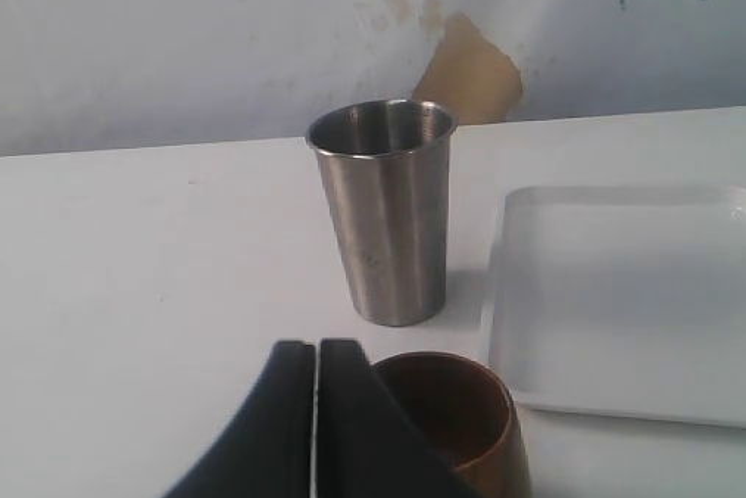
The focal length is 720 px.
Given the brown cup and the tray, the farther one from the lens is the tray.
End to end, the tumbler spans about 136 mm.
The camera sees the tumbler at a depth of 383 mm.
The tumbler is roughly 66 mm across.
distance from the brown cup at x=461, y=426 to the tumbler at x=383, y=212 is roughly 123 mm
